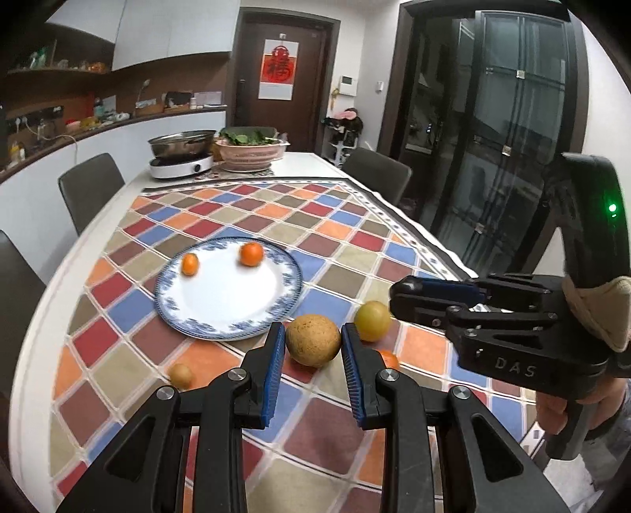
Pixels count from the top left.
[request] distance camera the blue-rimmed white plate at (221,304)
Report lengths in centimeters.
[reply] 30.5cm
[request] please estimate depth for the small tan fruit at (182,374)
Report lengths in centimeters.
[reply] 19.9cm
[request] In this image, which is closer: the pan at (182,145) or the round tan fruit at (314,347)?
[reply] the round tan fruit
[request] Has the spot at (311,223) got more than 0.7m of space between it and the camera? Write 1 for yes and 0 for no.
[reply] 0
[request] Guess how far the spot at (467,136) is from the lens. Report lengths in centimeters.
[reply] 111.7cm
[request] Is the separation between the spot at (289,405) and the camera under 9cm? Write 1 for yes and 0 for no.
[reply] 0
